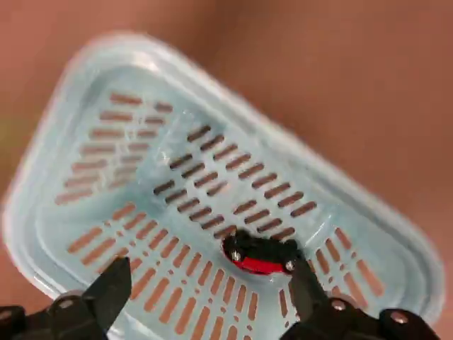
How far must the arm move sideways so the gripper is aligned with the red toy car @ (263, 256)?
=> right 5.3 cm
After a 8 cm push forward along its pointing axis, is the end effector still shy of the red toy car @ (263, 256)? (Y/N)
=> Y
